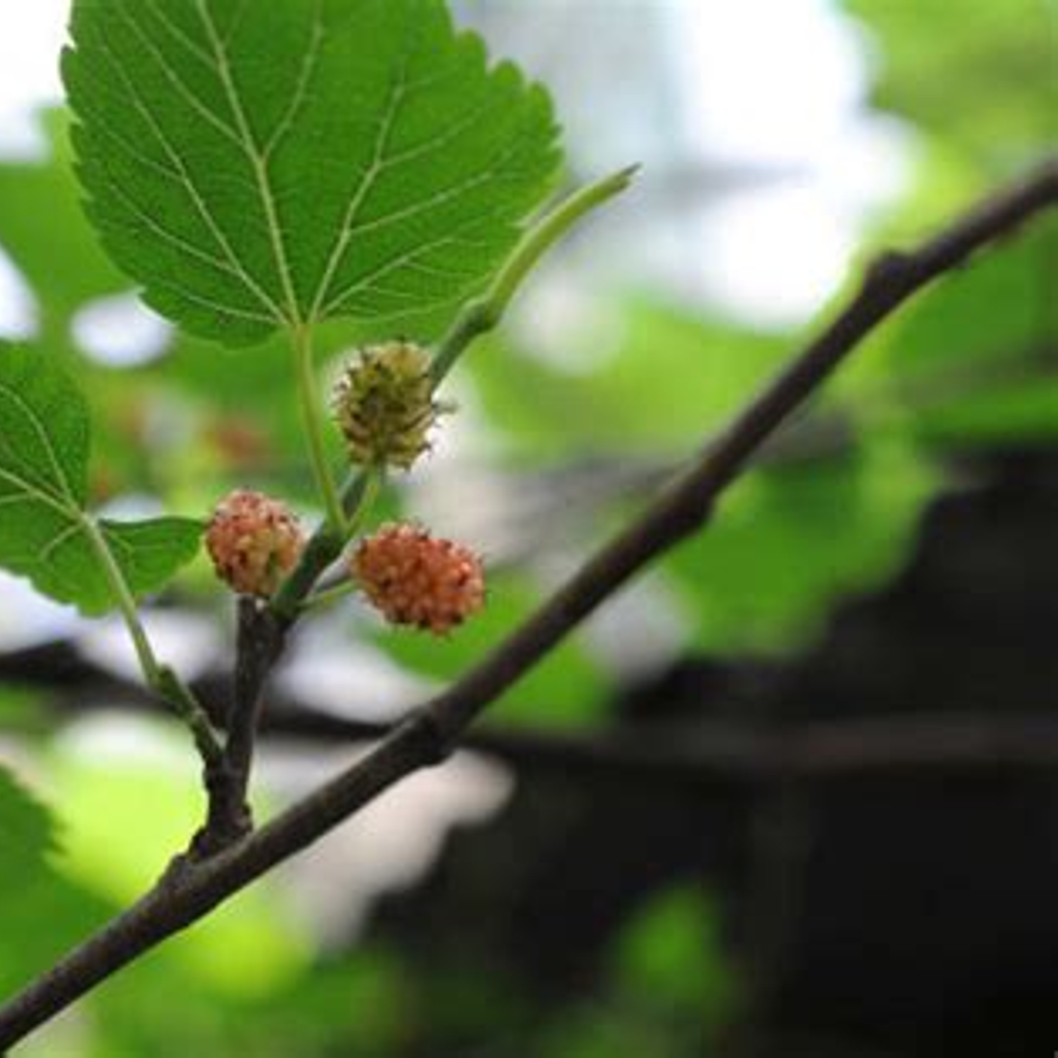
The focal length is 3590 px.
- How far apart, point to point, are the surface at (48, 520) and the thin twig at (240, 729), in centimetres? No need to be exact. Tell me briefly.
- Just about 4 cm.
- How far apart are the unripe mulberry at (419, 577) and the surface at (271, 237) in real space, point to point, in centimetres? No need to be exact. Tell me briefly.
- Approximately 3 cm.
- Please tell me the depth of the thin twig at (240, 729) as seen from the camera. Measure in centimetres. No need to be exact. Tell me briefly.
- Close to 32 cm.
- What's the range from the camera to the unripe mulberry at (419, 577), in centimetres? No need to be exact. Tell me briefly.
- Maybe 32 cm.
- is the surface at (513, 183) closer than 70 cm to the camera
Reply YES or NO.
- YES
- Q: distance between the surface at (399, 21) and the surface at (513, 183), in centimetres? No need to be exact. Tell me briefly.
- Estimated: 2 cm.
